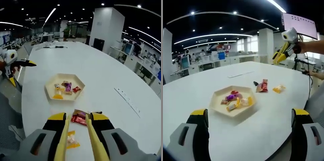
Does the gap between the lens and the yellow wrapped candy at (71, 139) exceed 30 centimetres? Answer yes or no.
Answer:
No.
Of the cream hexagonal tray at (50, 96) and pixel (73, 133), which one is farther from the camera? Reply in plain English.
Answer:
The cream hexagonal tray at (50, 96).
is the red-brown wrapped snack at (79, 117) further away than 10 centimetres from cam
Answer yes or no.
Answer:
Yes.
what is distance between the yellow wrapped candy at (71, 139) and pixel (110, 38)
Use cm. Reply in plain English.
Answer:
Approximately 309.2 centimetres.
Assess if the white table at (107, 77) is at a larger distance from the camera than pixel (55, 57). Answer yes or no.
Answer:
No.
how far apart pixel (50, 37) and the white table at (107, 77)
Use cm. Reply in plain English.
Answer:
Straight line: 560.5 centimetres.
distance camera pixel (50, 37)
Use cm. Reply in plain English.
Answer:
Estimated at 434.3 centimetres.
